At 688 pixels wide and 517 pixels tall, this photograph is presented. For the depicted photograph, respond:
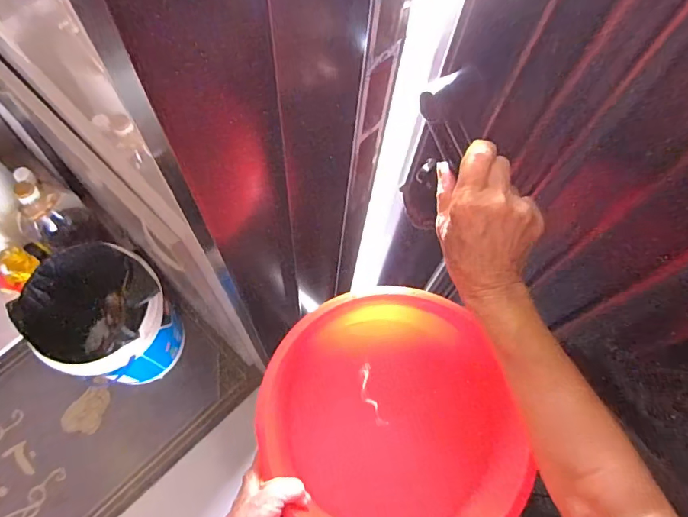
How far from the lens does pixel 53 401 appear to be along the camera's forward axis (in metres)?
1.224

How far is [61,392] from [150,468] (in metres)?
0.325

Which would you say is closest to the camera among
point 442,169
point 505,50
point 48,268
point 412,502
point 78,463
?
point 505,50

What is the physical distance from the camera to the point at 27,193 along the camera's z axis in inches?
41.49

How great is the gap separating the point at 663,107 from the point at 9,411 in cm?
154.2

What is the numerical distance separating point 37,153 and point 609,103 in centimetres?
153.7

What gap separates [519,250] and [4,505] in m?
1.450

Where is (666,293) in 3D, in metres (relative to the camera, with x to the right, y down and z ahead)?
(0.305, 0.036, 0.464)

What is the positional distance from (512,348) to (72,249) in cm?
110.5

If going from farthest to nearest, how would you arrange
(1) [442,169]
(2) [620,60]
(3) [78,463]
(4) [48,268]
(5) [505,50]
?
(3) [78,463] → (4) [48,268] → (1) [442,169] → (5) [505,50] → (2) [620,60]

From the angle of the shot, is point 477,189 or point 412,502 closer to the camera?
point 477,189

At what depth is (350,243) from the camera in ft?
2.239

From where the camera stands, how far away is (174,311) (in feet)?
4.401

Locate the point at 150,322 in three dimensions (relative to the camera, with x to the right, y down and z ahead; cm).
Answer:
(-44.0, 14.9, 103.1)

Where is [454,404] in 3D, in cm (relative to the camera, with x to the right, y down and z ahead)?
(12.8, 17.2, 54.4)

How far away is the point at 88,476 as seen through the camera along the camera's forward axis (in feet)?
4.021

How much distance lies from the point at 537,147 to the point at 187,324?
118.2 centimetres

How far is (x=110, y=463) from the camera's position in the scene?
4.139ft

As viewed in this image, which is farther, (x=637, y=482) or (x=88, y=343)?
(x=88, y=343)

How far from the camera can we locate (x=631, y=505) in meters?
0.310

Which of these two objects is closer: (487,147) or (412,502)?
(487,147)

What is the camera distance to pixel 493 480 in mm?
505

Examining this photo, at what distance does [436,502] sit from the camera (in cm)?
51.4
